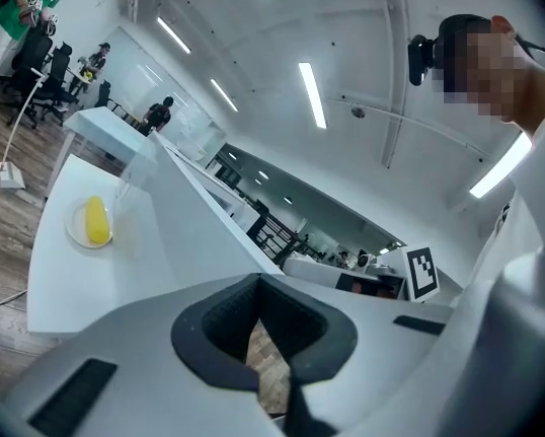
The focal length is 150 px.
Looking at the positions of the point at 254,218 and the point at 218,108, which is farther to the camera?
the point at 218,108

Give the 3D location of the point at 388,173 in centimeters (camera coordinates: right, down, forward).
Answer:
(258.7, -91.4, 289.8)

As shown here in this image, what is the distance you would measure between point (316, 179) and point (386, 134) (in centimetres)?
180.0

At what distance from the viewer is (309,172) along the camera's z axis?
3.684 metres

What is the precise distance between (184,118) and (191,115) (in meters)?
0.273

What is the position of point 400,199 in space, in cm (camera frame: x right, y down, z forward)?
(273.1, -33.7, 276.6)

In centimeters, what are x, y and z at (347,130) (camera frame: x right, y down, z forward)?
(172.1, -190.8, 291.2)

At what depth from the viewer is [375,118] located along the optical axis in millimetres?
2221

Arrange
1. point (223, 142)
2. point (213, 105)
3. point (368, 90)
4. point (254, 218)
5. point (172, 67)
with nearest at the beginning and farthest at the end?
point (254, 218), point (368, 90), point (172, 67), point (213, 105), point (223, 142)

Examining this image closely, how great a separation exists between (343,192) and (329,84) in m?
2.274

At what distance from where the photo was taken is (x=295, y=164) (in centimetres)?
388.0

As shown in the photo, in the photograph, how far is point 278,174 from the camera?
17.700ft

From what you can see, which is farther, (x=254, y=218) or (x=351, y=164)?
(x=351, y=164)

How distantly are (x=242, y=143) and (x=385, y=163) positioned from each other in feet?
14.040

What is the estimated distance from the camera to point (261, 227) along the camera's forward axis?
2.457 meters

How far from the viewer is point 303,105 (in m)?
3.133

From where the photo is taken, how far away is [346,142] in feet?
10.652

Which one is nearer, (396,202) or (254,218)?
(254,218)

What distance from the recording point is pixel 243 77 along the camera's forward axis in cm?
337.9

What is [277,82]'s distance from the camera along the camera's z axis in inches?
116.17

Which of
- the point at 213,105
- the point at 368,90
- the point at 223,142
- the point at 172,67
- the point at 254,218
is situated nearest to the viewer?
the point at 254,218

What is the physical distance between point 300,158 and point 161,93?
4.609m

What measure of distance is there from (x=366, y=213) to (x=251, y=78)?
460.8 centimetres
